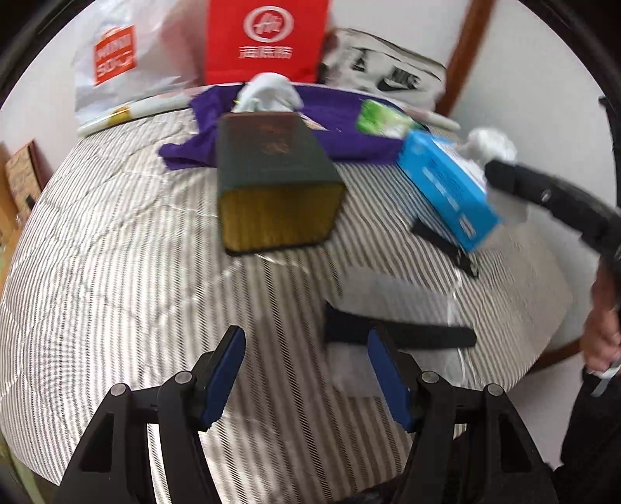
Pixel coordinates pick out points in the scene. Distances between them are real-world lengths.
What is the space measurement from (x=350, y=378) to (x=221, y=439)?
87 millimetres

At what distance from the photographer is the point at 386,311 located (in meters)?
0.165

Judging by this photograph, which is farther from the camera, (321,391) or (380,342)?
(321,391)

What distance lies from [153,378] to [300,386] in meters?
0.091

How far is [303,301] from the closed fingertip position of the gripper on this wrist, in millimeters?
31

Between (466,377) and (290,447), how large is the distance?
14.2 centimetres

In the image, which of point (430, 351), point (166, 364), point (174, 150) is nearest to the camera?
point (166, 364)

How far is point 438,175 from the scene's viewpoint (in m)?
0.221

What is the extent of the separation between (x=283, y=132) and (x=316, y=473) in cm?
23.1

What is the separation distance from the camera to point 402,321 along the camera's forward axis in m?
0.159

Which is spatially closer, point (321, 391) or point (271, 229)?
point (321, 391)

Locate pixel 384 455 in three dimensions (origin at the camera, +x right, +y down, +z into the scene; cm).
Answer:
(4.8, 11.6, 10.9)

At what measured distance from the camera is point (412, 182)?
270mm

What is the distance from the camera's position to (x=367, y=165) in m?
0.270

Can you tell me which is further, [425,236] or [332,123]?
[332,123]

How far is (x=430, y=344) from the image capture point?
15.3 cm

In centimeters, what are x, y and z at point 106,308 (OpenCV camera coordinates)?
(-14.5, 2.8, 12.6)

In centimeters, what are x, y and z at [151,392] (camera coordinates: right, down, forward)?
(-5.7, 4.5, 6.5)

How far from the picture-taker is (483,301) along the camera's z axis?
0.618ft

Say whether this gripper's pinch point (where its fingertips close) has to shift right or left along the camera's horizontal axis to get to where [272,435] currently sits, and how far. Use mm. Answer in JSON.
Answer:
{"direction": "left", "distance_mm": 19}

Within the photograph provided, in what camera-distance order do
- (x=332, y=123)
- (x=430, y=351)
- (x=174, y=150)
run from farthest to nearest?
(x=332, y=123)
(x=174, y=150)
(x=430, y=351)

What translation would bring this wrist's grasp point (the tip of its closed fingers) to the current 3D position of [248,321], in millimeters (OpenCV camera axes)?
(-36, -2, 14)

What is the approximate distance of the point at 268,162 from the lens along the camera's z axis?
0.434 ft

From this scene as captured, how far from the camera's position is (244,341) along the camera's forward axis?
113 mm

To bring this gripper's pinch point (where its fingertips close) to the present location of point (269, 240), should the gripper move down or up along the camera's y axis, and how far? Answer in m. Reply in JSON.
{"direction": "up", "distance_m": 0.054}

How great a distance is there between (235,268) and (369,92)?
0.487 metres

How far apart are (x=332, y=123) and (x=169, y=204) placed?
0.266 meters
